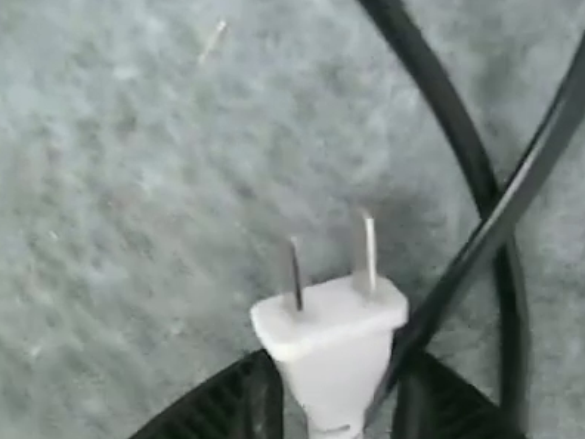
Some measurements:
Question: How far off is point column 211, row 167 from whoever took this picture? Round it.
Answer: Depth: 0.12 metres.

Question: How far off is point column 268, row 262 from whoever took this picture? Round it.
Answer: Depth: 0.12 metres.

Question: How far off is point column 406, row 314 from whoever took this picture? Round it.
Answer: Depth: 0.11 metres.

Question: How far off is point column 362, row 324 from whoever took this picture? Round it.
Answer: Depth: 0.11 metres.

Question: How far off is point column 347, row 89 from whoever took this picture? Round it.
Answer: Depth: 0.11 metres.

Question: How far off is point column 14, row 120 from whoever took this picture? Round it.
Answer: Depth: 0.12 metres.

